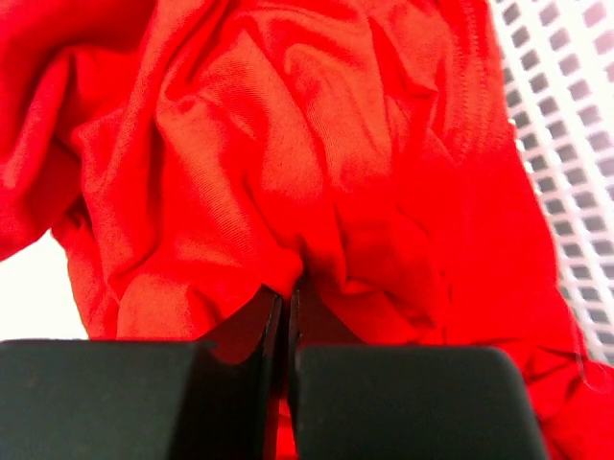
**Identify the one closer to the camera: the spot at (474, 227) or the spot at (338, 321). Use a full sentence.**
Of the spot at (474, 227) and the spot at (338, 321), the shallower in depth is the spot at (338, 321).

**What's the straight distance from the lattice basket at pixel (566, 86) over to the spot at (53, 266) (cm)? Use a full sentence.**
The vector from the lattice basket at pixel (566, 86) to the spot at (53, 266) has a length of 27.2 cm.

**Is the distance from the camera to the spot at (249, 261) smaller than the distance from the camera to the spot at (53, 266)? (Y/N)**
Y

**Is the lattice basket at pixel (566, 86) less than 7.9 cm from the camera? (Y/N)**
N

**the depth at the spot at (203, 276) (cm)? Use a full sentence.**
Looking through the camera, the spot at (203, 276) is about 12.7 cm away.

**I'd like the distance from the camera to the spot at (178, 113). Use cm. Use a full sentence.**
The camera depth at the spot at (178, 113) is 12.2 cm.

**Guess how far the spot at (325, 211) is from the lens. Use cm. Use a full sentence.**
The range from the camera to the spot at (325, 211) is 12.3 cm.

